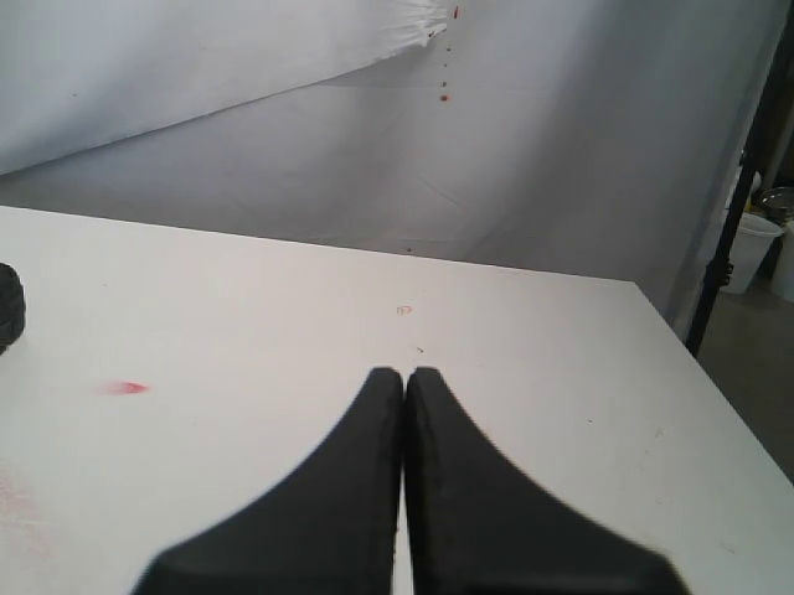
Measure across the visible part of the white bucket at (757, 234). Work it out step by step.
Physical size ~ 32.0 cm
Opposite edges: (739, 293), (763, 219)
Size in the image = sqrt((763 - 739)**2 + (293 - 219)**2) = 78 px
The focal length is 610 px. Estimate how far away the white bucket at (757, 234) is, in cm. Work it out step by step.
Distance from the camera = focal length * physical size / size in the image = 610 * 32.0 / 78 = 250.3 cm
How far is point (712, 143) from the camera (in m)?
0.96
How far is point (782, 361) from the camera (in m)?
2.12
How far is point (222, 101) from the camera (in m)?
0.92
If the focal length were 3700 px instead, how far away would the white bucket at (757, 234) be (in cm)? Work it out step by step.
Distance from the camera = focal length * physical size / size in the image = 3700 * 32.0 / 78 = 1517.9 cm
